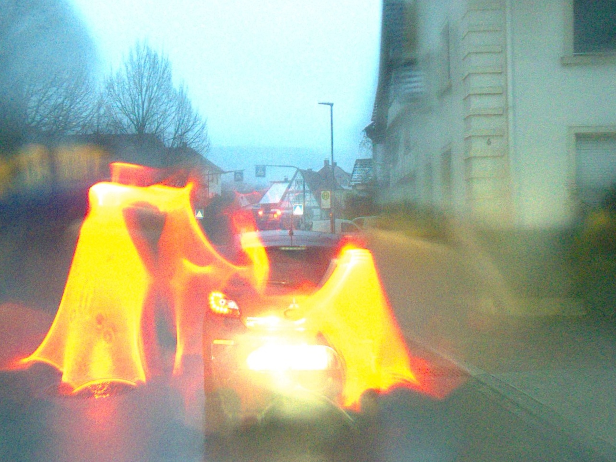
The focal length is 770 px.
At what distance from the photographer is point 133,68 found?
144ft

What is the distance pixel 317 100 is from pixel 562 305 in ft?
25.6

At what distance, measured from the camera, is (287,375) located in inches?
247

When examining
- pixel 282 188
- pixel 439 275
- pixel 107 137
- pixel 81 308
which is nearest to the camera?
pixel 81 308

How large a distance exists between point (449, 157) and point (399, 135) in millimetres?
10251

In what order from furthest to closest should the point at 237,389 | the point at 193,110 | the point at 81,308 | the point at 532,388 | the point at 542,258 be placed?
the point at 193,110, the point at 81,308, the point at 542,258, the point at 532,388, the point at 237,389

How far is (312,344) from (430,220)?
46.1ft

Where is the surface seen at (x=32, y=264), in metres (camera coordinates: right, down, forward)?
(-5.27, 0.61, 14.51)

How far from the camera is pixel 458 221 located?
16410 mm

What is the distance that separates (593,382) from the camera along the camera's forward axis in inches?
292

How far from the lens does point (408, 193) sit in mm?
24932

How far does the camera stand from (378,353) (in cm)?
638

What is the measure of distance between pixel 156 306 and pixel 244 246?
26.2 feet

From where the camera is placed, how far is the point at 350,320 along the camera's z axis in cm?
640

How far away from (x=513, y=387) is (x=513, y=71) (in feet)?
28.2

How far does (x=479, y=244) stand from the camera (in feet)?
48.0

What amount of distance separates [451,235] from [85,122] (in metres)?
16.6

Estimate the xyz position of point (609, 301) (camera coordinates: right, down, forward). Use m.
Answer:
(4.82, 1.07, 12.51)

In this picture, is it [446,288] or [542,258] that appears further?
[446,288]

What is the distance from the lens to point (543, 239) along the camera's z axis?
1465 cm

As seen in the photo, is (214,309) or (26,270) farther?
(26,270)

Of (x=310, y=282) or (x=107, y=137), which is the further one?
(x=107, y=137)

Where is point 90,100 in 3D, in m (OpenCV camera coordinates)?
(-7.46, -4.26, 26.10)
